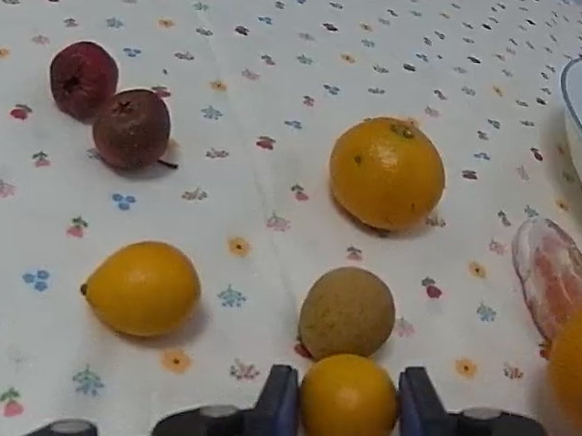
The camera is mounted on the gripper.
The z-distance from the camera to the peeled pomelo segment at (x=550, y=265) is twenty-three centimetres.
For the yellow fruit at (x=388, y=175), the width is four centimetres.
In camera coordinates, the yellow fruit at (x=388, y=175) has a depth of twenty-three centimetres.
